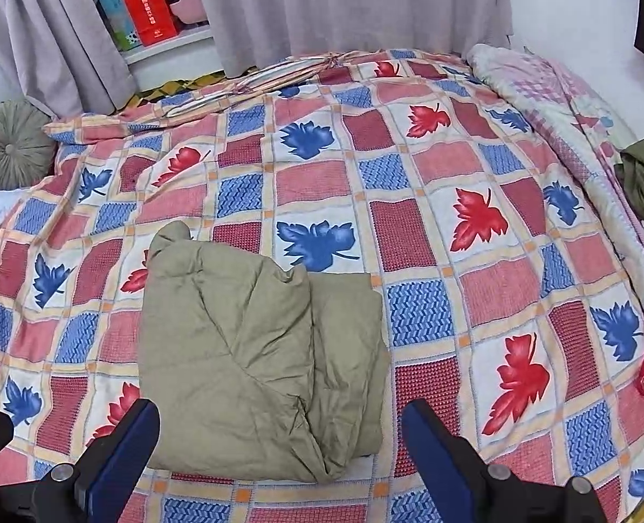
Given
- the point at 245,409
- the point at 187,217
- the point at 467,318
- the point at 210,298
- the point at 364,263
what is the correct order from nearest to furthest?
the point at 245,409, the point at 210,298, the point at 467,318, the point at 364,263, the point at 187,217

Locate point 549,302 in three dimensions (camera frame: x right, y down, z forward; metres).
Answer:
(0.361, 0.047, 0.431)

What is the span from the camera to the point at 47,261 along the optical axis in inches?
22.07

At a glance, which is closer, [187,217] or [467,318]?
[467,318]

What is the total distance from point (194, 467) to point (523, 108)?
1.069m

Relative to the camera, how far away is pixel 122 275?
1.772 feet

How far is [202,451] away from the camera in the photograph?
0.950ft

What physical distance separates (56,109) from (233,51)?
0.622 metres

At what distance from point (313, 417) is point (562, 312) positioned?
40.8 cm

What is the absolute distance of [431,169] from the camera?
629 mm

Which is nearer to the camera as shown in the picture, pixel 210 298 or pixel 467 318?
pixel 210 298

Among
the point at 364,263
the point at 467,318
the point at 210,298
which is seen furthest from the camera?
the point at 364,263

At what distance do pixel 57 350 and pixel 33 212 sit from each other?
1.227 feet

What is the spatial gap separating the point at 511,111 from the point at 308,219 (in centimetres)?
67.8

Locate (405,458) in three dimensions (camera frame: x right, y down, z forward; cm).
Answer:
(11.1, 23.5, 34.8)

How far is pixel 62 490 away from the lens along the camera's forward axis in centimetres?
4.9

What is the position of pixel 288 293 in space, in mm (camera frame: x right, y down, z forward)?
(-36, 35, 363)

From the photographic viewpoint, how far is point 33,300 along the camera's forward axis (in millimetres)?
515

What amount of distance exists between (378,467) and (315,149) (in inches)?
23.82

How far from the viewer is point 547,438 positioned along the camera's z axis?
0.321 meters

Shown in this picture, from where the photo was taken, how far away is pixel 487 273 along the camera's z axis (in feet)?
1.587

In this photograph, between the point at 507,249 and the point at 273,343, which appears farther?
the point at 507,249

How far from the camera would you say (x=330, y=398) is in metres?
0.336
